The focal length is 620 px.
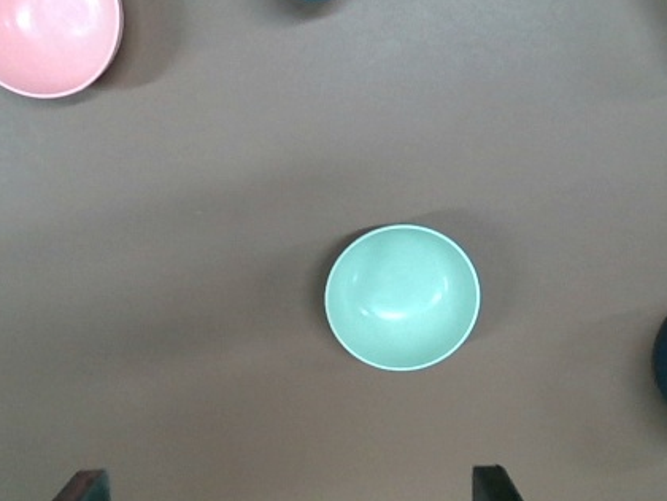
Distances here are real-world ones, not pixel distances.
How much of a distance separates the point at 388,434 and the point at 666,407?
281mm

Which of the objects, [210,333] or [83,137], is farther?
[210,333]

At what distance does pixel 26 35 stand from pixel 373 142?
313 millimetres

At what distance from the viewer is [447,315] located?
577mm

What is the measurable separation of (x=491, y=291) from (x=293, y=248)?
0.194 m

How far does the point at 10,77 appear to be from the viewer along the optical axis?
51.2cm

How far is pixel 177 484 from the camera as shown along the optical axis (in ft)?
2.155

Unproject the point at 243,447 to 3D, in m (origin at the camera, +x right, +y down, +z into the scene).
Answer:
(-0.094, 0.206, 0.642)

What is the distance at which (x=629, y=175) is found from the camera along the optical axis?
552mm

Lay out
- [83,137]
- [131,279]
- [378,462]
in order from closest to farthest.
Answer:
[83,137] → [131,279] → [378,462]

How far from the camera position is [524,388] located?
24.16 inches

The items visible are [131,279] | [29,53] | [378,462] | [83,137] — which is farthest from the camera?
[378,462]

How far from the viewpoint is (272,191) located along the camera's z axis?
568 mm

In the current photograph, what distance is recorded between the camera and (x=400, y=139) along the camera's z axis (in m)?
0.551

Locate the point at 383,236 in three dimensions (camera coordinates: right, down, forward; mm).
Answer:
(46, -13, 569)

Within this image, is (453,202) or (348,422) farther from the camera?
(348,422)

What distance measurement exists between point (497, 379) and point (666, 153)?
0.858 feet

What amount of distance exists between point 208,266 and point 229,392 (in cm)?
13.4

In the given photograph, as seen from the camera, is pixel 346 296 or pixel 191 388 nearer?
pixel 346 296

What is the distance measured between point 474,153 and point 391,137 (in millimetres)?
76

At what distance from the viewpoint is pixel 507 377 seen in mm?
611

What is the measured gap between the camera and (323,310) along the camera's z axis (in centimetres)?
59.9

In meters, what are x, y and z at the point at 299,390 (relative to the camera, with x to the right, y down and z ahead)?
(-0.034, 0.141, 0.622)
